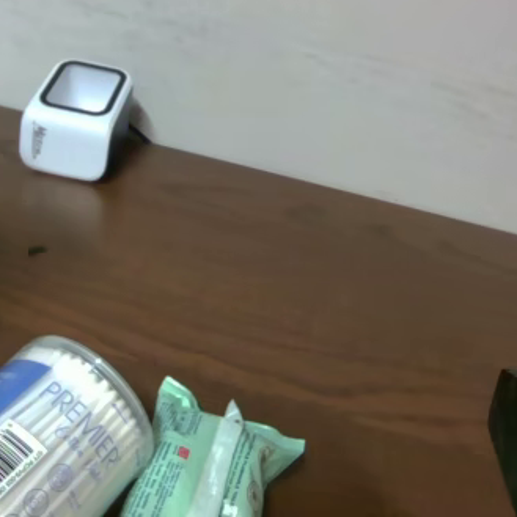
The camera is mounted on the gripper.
In camera terms, does the TCP go up or down to point at the mint wipes pack at 223,454? Use a full sentence.
Answer: In the camera picture, the vertical way to aim at the mint wipes pack at 223,454 is down.
How much left-right adjustment before the fingers are lined up with the white cube scanner at 74,124? (Unit: mm) Use a full sentence.
Answer: The left-right offset of the white cube scanner at 74,124 with respect to the end effector is 147 millimeters left.
Along the approach direction, how far is the mint wipes pack at 223,454 past the fingertips? (Unit: mm) Use a full sentence.
Answer: The approach-axis offset between the TCP and the mint wipes pack at 223,454 is 104 millimeters.
